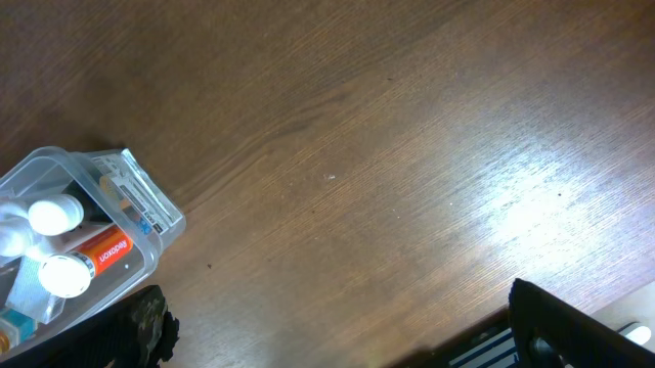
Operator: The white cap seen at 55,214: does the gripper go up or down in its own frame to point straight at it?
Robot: down
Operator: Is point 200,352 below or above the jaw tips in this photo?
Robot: below
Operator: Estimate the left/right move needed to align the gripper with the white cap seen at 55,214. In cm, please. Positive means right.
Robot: -20.8
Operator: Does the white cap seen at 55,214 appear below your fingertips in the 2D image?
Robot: no
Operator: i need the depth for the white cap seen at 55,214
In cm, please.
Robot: 25.3
